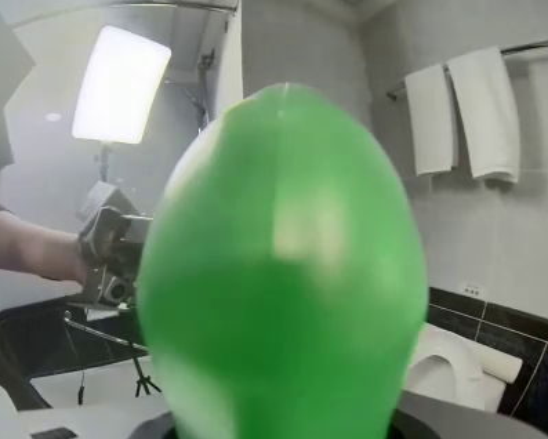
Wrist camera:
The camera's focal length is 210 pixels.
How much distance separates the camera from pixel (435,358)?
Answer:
39.7 cm
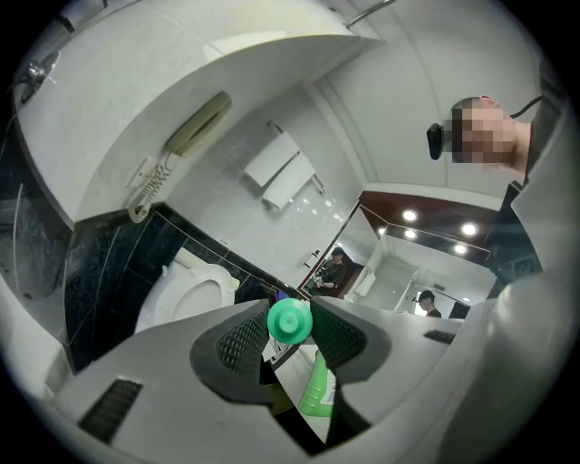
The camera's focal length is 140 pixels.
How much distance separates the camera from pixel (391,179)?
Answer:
102.8 cm
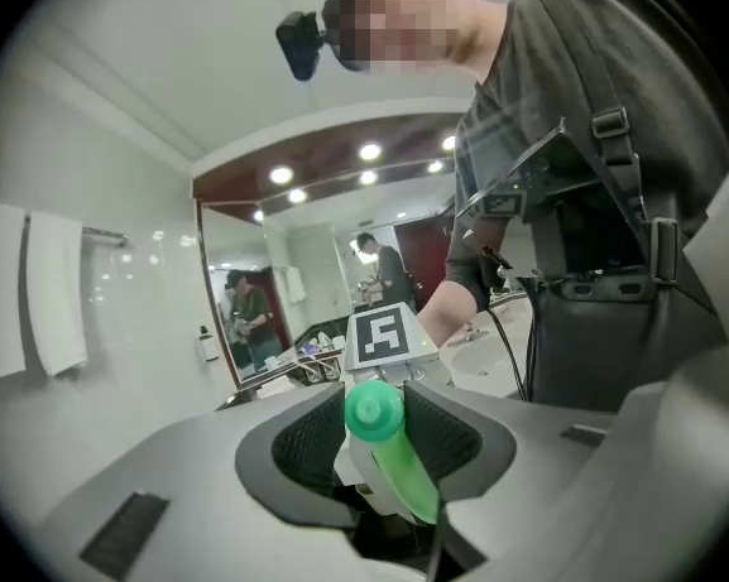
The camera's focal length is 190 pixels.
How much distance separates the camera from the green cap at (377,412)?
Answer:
8.2 cm
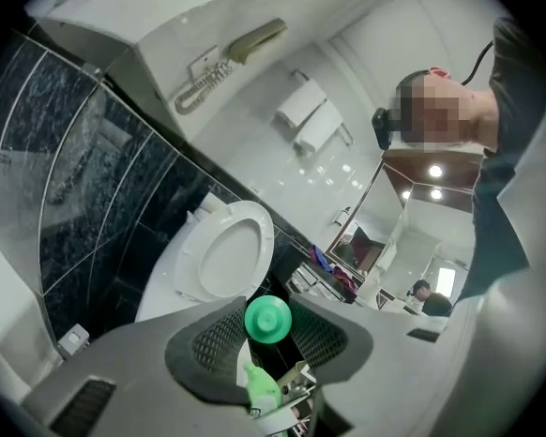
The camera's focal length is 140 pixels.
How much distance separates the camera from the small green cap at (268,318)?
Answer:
9.1 cm
